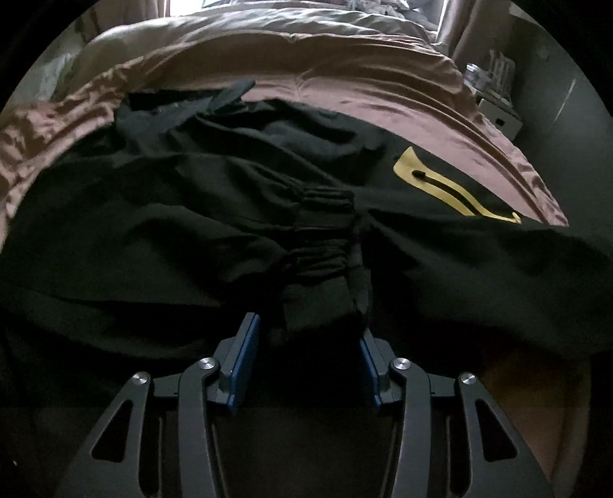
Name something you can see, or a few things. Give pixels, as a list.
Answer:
- garment [191,229]

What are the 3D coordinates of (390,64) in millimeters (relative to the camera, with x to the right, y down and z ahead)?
(186, -413, 367)

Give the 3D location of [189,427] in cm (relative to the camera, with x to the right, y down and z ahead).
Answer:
(-3.1, 4.6, 4.8)

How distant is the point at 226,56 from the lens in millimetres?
366

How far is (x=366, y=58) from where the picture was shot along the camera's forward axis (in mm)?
367

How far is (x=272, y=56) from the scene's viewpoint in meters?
0.38

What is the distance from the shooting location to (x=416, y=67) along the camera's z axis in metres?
0.37

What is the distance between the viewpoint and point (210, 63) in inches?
14.74

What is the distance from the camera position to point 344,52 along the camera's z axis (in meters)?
0.37

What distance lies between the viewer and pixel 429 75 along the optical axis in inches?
14.55

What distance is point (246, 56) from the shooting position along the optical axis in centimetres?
37.2
